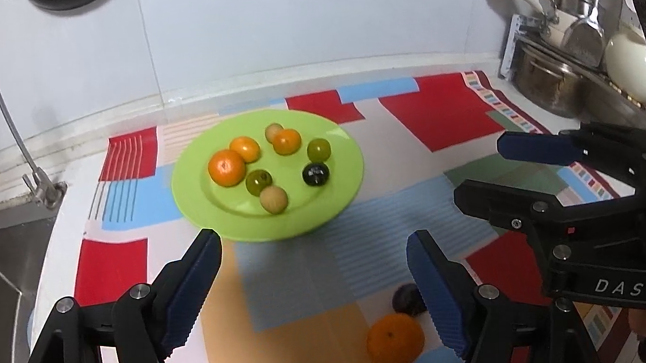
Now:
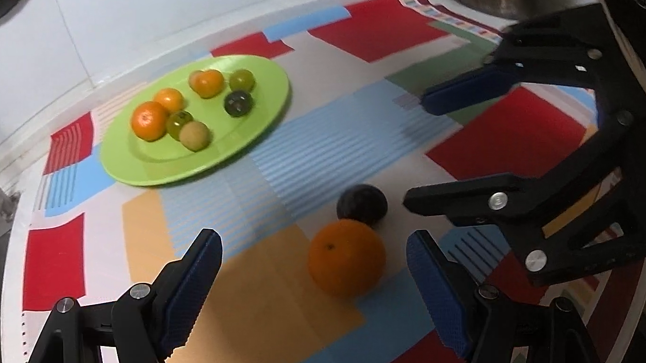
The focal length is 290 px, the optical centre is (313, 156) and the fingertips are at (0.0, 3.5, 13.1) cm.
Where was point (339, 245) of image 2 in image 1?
[395, 335]
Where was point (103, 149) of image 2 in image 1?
[173, 179]
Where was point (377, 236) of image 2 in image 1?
[419, 326]
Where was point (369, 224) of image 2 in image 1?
[415, 316]
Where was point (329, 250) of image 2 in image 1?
[388, 337]
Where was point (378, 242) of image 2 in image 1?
[422, 334]
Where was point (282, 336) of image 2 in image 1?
out of view
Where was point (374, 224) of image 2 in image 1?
[417, 315]
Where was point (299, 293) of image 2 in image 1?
[353, 360]
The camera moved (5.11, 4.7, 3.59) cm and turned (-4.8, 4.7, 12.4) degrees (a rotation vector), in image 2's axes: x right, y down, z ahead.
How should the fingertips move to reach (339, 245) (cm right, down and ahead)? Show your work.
Same point in image 1: (395, 335)
Lens distortion: too large to triangulate
Depth ~ 13.4 cm
Right of the camera ~ 1.2 cm
Down from the camera ~ 4.3 cm
Offset = (right, down, depth) - fingertips = (1.2, 4.3, 13.4) - (0.0, 3.5, 13.1) = (1.2, 0.8, 0.3) cm
Between the fingers? yes
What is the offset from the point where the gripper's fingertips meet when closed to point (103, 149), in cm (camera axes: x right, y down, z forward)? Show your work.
Same point in image 1: (173, 179)
Lens distortion: too large to triangulate
Depth ~ 24.9 cm
Right of the camera ~ -22.3 cm
Down from the camera ~ -0.8 cm
Offset = (right, down, depth) - fingertips = (-22.3, -0.8, 24.9) - (0.0, 3.5, 13.1) = (-22.3, -4.3, 11.8) cm
Between the fingers? no
